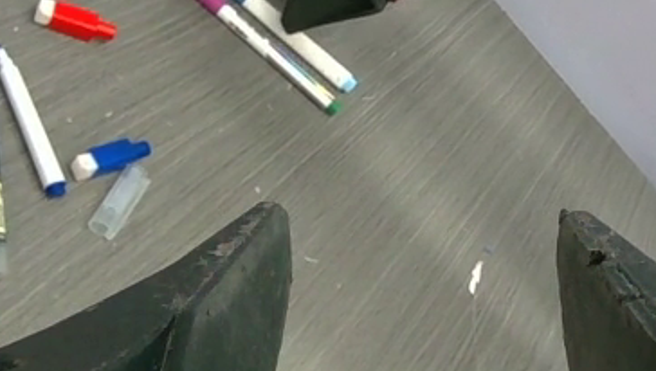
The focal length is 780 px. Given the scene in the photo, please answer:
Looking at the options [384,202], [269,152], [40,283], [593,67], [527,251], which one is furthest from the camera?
[593,67]

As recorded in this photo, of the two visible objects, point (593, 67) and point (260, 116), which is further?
point (593, 67)

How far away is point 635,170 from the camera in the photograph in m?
0.726

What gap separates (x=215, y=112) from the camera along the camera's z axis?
47.2cm

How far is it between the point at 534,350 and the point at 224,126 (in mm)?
256

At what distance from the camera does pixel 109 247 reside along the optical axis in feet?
1.304

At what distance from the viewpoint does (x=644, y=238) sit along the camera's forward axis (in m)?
0.674

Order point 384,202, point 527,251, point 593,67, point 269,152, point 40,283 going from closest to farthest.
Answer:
1. point 40,283
2. point 269,152
3. point 384,202
4. point 527,251
5. point 593,67

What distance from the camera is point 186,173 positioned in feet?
1.451

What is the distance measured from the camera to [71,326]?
9.4 cm

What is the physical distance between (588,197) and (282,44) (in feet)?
0.997

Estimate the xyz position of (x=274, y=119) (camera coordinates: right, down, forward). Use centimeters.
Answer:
(-3.2, -4.2, 49.5)

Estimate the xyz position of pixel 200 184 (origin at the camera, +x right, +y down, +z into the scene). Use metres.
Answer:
(-0.068, -0.001, 0.443)

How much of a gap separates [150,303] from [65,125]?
33.9cm

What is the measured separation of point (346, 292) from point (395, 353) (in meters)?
0.046

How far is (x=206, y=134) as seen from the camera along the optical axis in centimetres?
46.1

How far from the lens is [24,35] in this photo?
0.426 m

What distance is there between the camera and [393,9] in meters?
0.623

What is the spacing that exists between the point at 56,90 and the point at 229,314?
346 mm

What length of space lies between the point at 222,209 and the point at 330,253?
7.0cm

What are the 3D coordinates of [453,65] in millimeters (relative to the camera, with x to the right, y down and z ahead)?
(105, -100, 634)

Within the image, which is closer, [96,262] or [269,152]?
[96,262]

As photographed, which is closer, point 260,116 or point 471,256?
point 260,116
